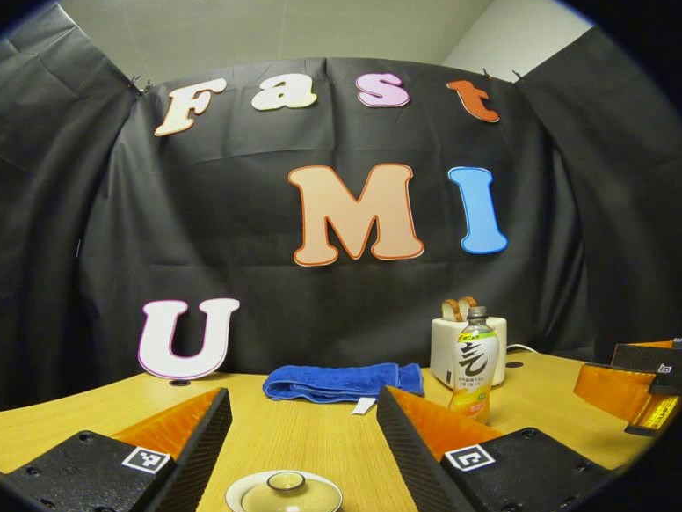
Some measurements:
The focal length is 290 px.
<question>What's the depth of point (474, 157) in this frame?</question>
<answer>77.8 cm.</answer>
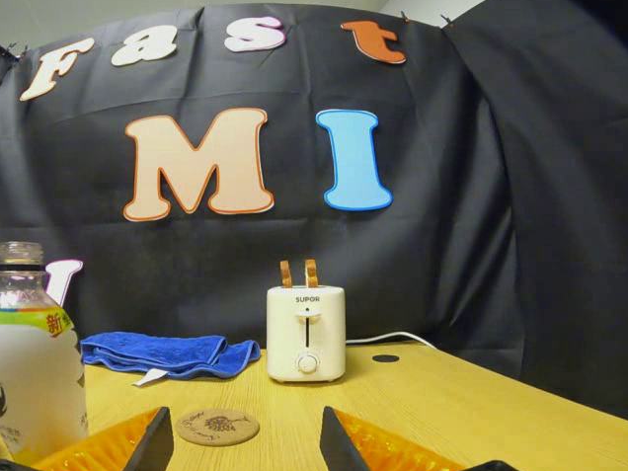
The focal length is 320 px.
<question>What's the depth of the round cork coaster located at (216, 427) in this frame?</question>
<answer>23.8 cm.</answer>
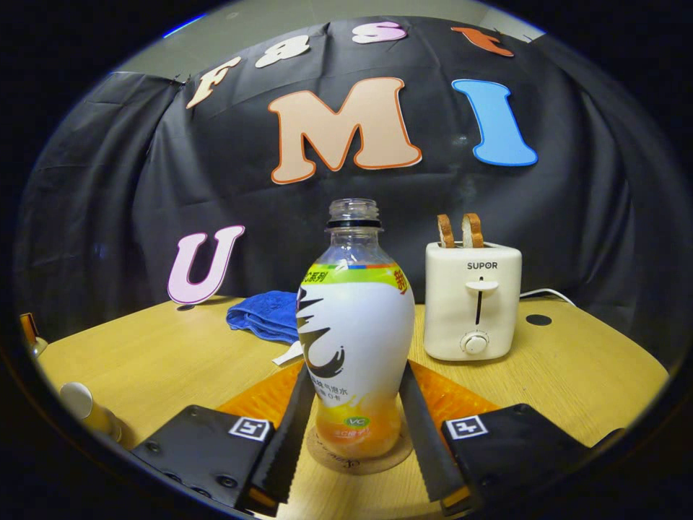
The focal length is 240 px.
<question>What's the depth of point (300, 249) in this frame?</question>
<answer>51.1 cm.</answer>
